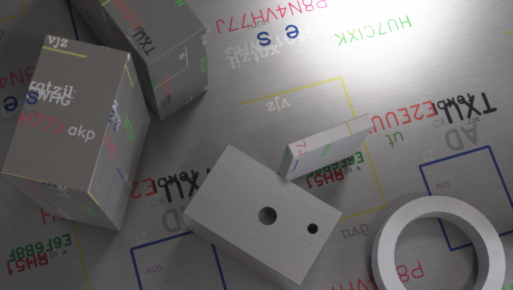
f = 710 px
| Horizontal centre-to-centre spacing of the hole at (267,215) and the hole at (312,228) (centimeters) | 3.5 |
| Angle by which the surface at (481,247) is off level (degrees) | 90 |
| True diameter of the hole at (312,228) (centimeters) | 0.8 |
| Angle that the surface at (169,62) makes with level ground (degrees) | 90 |
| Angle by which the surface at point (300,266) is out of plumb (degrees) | 90 |
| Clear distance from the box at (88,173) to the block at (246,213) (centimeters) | 5.1 |
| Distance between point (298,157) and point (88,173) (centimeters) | 15.8 |
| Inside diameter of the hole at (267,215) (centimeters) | 1.4 |
